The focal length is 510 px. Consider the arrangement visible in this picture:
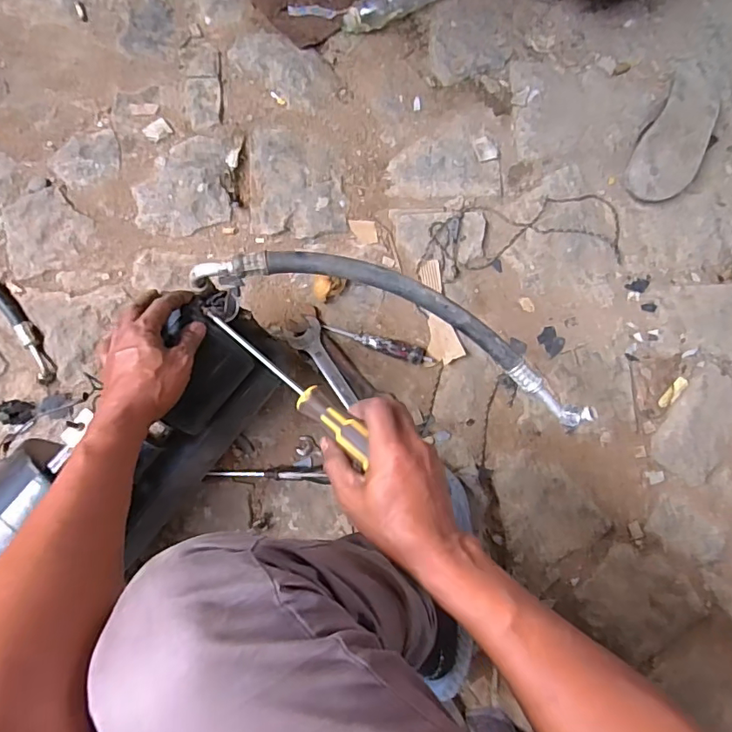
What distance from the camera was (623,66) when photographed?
849mm

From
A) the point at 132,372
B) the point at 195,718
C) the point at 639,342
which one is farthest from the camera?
the point at 639,342

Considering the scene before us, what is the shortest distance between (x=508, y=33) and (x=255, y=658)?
979mm

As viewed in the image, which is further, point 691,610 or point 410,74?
point 410,74

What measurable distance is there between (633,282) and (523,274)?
18.0 centimetres

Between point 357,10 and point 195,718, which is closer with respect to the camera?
point 195,718

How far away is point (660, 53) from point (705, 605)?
0.879 m

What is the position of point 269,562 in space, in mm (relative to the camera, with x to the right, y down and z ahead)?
(-55, 113, 291)

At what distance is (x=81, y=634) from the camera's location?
285 millimetres

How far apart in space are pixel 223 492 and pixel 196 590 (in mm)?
521

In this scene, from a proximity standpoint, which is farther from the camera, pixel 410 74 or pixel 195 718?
pixel 410 74

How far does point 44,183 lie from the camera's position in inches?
32.36

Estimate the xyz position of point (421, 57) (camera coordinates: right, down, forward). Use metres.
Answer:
(0.094, -0.522, 0.862)

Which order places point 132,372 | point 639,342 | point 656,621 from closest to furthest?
1. point 132,372
2. point 656,621
3. point 639,342

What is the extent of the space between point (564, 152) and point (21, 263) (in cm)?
88.9

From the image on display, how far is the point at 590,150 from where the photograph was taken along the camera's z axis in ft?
2.730

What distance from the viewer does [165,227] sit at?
0.814 m

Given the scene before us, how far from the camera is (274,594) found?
272 mm

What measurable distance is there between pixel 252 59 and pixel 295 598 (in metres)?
0.863

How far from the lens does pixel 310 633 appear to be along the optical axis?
0.893 ft

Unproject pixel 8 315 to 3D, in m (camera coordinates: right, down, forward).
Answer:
(-0.552, -0.077, 0.785)

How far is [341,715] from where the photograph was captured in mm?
252

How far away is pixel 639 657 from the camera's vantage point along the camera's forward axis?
72.6 centimetres
